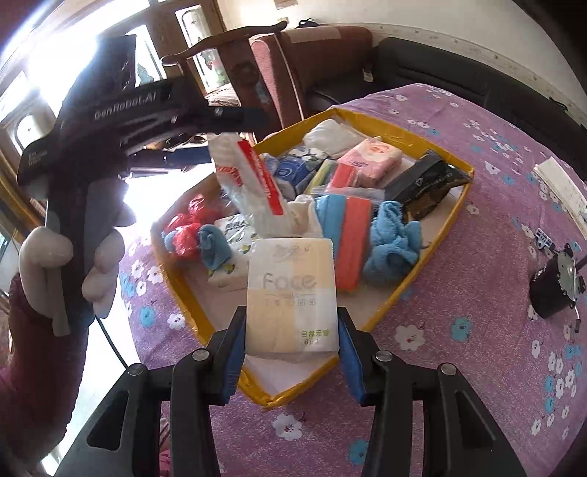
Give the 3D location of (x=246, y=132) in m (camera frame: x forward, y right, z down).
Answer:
(0.125, -0.027, -0.076)

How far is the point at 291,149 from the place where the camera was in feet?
0.96

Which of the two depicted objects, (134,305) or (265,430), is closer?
(265,430)

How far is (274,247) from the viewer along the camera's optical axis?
0.414 feet

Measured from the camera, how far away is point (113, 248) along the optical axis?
112mm

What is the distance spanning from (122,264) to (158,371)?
0.25 meters

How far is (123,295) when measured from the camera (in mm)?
222

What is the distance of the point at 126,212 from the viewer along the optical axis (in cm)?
12.4

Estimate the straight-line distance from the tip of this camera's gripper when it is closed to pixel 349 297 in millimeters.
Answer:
69

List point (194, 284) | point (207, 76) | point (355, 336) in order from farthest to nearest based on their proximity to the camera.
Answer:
point (207, 76)
point (194, 284)
point (355, 336)

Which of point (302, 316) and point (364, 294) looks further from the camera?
point (364, 294)

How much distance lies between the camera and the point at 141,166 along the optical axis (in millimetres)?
159

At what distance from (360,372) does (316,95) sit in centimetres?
142.6

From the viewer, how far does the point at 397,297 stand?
13.7cm

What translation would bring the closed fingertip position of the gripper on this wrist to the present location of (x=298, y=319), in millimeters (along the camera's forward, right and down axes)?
(-22, 3, -4)

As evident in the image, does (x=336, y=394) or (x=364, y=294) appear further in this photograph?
(x=364, y=294)

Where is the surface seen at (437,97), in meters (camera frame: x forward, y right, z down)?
(0.389, 0.386, -0.410)

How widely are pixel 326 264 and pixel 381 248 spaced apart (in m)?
0.05

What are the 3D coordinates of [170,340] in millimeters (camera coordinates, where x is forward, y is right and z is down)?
(180, -113, 82)

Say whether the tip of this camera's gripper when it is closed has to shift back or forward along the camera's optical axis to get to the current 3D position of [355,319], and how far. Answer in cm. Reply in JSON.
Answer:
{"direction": "forward", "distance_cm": 3.9}

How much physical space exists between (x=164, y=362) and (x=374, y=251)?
20.6 centimetres

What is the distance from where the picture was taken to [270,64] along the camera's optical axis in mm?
899

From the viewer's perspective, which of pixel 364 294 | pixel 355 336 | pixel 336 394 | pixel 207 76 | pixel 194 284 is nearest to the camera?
pixel 355 336

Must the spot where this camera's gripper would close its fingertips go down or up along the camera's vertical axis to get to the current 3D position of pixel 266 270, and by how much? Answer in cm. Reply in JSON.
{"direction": "up", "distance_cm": 2.7}

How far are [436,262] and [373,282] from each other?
7.2 centimetres

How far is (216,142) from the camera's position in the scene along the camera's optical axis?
0.17 m

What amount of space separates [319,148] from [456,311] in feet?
0.79
